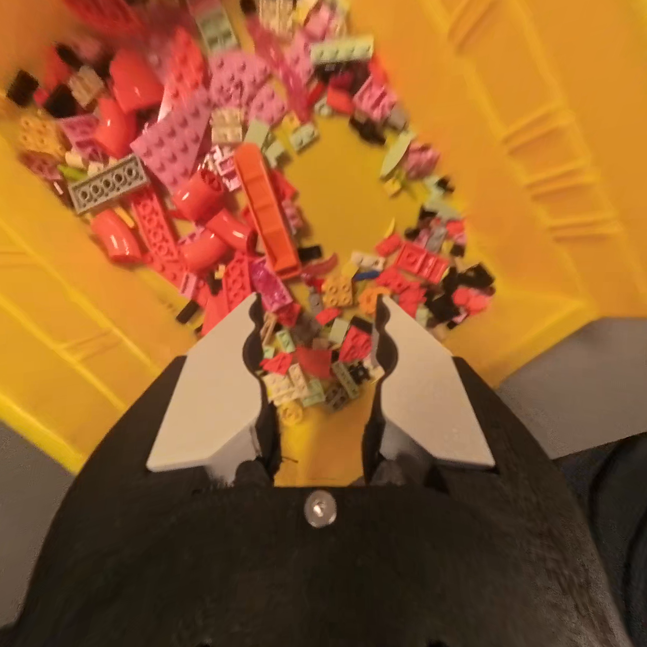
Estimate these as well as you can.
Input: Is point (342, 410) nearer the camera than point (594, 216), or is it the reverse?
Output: Point (594, 216)
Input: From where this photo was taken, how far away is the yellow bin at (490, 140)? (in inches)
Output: 4.8 inches
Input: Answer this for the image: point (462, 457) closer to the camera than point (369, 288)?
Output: Yes
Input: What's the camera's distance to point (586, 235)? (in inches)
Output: 4.6 inches
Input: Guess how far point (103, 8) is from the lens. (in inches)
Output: 5.1 inches
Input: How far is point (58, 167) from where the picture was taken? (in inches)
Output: 5.9 inches
